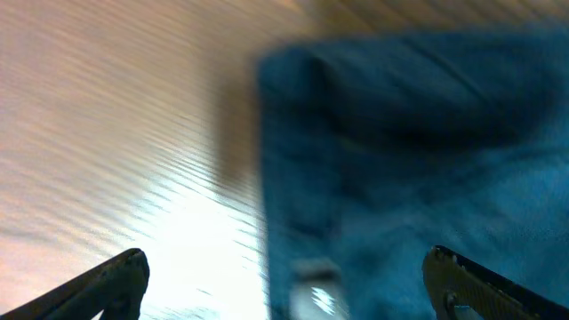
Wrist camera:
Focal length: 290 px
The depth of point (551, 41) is 178 mm.
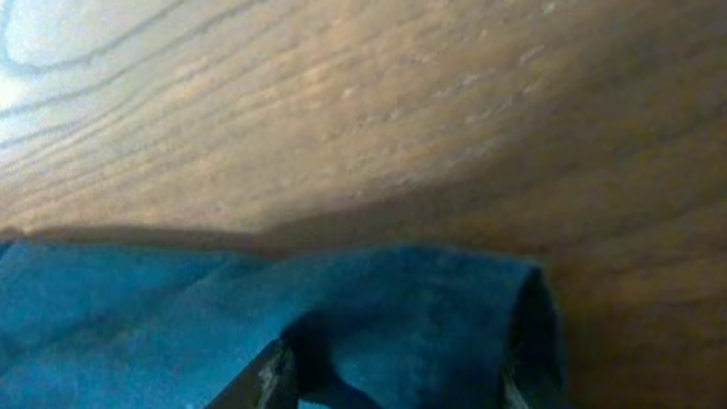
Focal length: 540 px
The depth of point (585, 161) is 87 mm.
